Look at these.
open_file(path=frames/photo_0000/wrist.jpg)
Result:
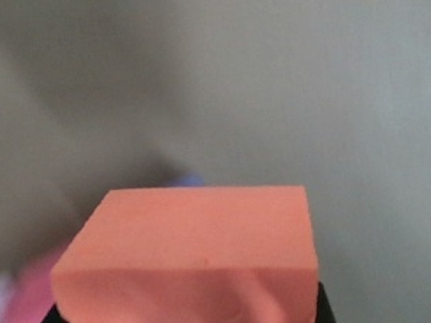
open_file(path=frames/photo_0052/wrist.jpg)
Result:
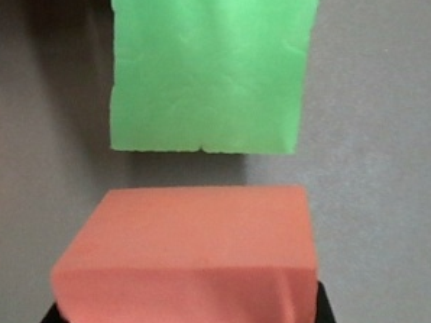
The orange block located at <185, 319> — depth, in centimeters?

12.9 cm

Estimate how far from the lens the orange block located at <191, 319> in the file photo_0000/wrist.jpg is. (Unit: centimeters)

13.3 cm

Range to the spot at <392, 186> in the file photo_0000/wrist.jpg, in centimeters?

32.4 cm

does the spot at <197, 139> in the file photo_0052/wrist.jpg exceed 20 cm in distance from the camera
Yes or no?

no

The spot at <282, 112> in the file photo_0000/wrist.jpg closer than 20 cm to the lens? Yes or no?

no

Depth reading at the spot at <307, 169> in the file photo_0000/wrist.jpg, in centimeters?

31.9 cm

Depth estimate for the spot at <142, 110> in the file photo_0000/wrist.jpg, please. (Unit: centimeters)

30.6 cm

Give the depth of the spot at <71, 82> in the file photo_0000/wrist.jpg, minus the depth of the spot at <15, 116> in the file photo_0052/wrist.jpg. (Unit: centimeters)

6.8 cm

